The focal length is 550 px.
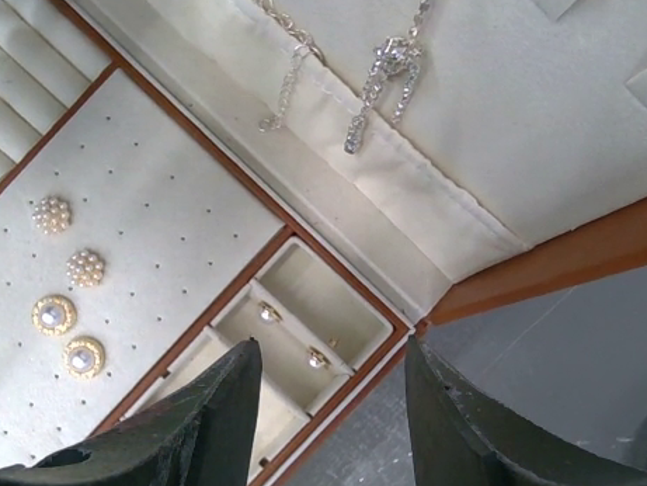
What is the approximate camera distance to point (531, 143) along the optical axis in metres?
0.126

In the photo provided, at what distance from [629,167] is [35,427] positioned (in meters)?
0.221

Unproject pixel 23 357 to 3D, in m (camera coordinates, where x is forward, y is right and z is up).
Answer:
(0.214, -0.116, -0.045)

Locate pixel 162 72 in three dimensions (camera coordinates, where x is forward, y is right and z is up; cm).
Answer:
(21.7, -6.2, 6.5)

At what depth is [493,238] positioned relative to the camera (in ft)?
0.545

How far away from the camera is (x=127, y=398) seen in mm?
213

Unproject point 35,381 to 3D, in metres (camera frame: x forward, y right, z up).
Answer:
(0.214, -0.112, -0.054)

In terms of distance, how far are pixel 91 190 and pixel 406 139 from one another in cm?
12.5

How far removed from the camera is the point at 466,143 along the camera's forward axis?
5.66 inches

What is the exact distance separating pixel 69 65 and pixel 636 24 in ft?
0.660

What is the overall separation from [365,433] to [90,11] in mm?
221

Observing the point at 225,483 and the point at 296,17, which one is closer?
the point at 225,483

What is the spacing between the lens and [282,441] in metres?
0.213

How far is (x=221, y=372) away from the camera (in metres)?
0.114

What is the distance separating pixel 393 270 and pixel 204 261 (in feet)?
0.240

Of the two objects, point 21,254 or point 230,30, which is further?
point 21,254

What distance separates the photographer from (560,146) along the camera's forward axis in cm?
11.9

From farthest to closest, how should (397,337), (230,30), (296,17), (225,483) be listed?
(397,337) > (230,30) > (296,17) > (225,483)

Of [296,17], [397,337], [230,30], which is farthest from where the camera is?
[397,337]

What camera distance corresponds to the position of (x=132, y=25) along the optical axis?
219mm

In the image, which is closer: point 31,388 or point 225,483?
point 225,483

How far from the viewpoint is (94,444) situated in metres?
0.080

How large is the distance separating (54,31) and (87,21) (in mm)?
14
